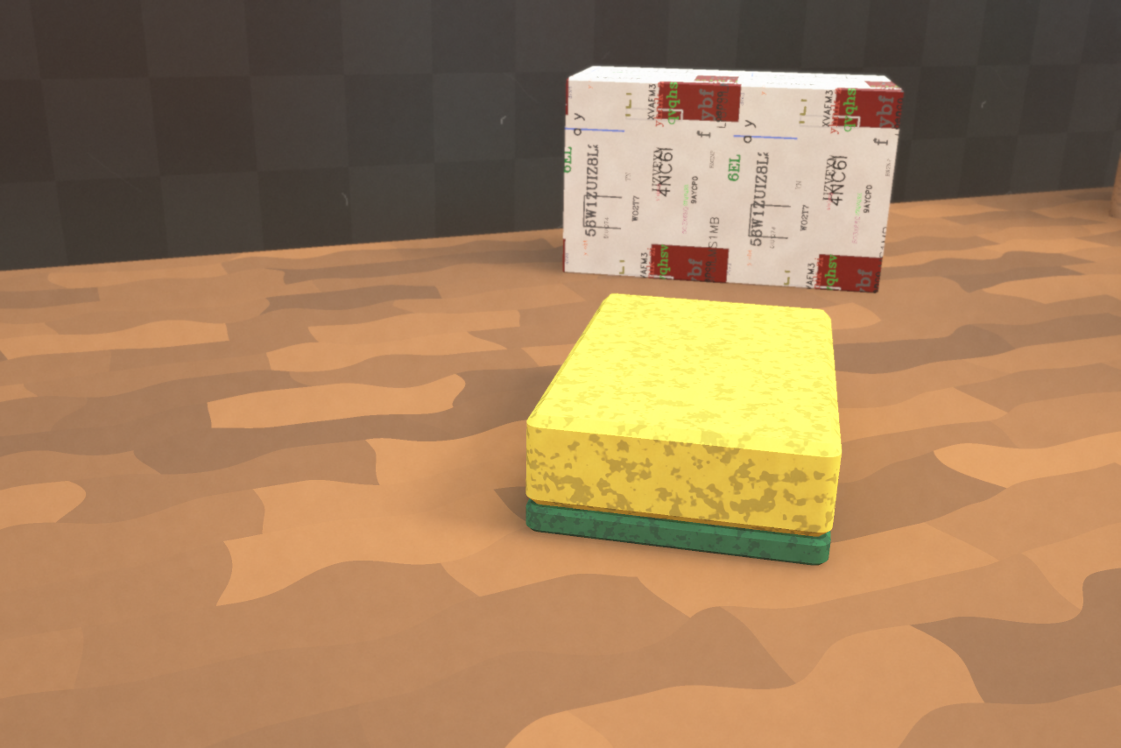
1. Estimate depth: the sponge at (692, 431).
A) 46.2 cm B) 31.1 cm C) 21.0 cm
C)
2. How far away does the box at (729, 176) sit from the point where this was shot?
A) 10.9 cm B) 39.9 cm C) 20.8 cm
B)
3. Determine the distance from the sponge at (692, 431) to the box at (729, 176).
A) 36.6 cm B) 21.1 cm
B)
4. How far does the surface at (736, 95) lie from the point of view of this shot?
A) 38.8 cm B) 19.5 cm
A)
5. What's the distance to the surface at (391, 574) from the camera position?
A) 8.9 cm B) 13.6 cm C) 20.7 cm D) 31.5 cm
C)
6. State how much farther from the camera the surface at (420, 209) is than the surface at (615, 349).
A) 33.2 cm B) 64.0 cm C) 123.3 cm D) 237.7 cm
A)
7. Tell me the distance between the surface at (391, 574) and the surface at (736, 95).
A) 24.9 cm B) 46.7 cm C) 13.3 cm D) 7.1 cm
A)
8. What's the length of the vector from the surface at (849, 578) to the surface at (420, 209)?
A) 93.6 cm B) 42.2 cm C) 62.9 cm
B)
